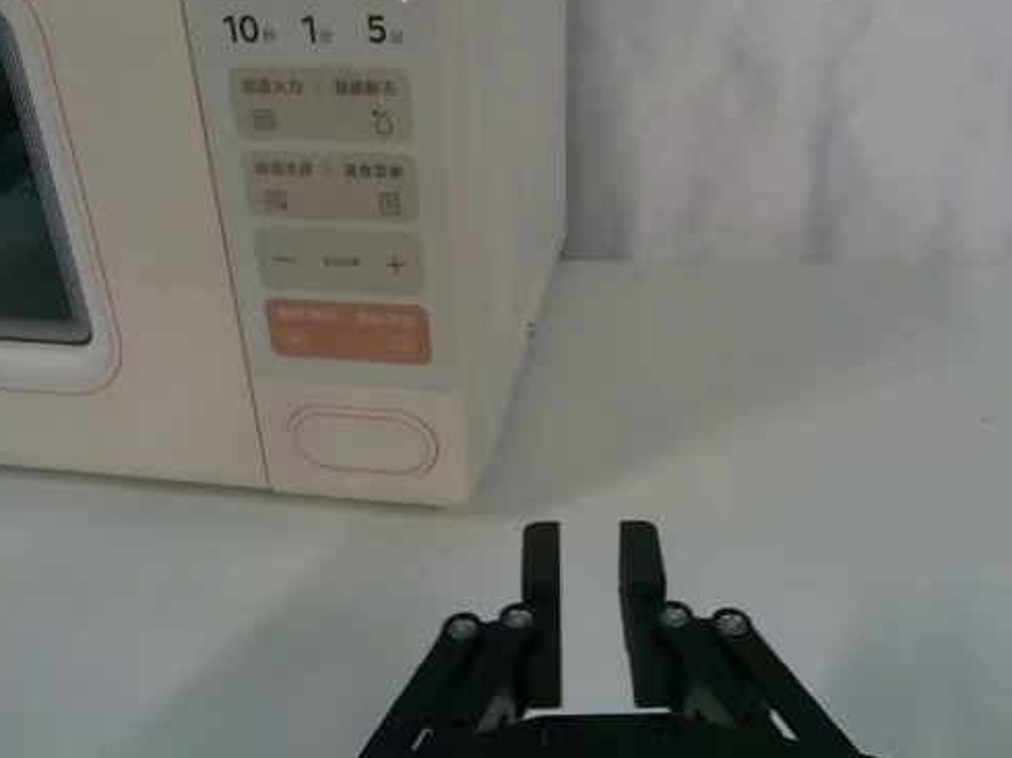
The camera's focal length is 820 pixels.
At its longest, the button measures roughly 0.06 metres.
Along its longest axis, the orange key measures 0.06 metres.
